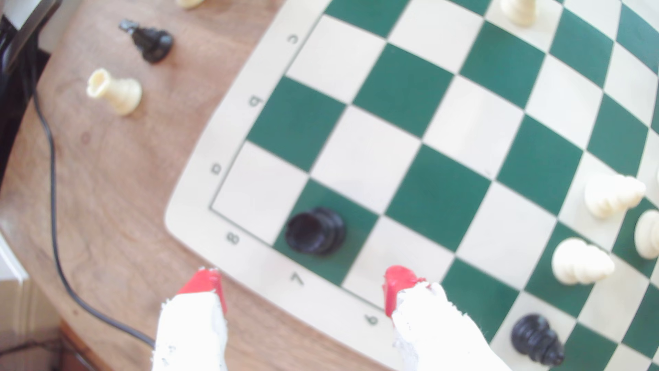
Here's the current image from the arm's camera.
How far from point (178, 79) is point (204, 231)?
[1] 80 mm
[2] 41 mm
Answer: 1
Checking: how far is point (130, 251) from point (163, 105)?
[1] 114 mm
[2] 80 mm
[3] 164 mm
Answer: 2
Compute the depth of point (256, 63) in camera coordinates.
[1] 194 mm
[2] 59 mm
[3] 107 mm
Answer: 1
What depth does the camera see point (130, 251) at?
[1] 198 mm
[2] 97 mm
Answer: 1
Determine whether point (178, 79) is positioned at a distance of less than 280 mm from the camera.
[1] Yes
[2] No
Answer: 1
